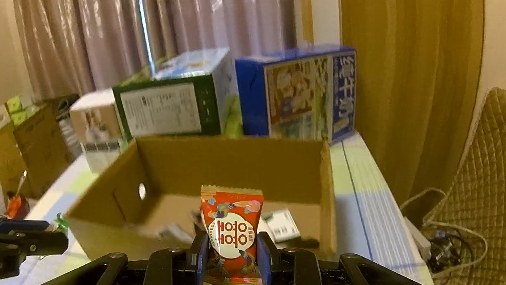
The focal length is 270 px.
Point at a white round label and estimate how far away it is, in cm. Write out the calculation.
Pixel: (231, 233)
Edge pixels: (215, 219), (245, 250)
Apparent span = √((245 - 215)² + (250 - 219)²) = 43 px
Actual span ≈ 2.4 cm
Distance = focal length · actual span / apparent span = 270 · 2.4 / 43 = 15.1 cm
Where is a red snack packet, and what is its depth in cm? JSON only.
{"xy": [231, 212], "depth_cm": 15.0}
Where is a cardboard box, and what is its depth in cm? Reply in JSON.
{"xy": [297, 93], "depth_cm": 50.1}
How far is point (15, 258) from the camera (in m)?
0.116
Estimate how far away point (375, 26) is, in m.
0.535
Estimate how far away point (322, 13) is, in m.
0.692
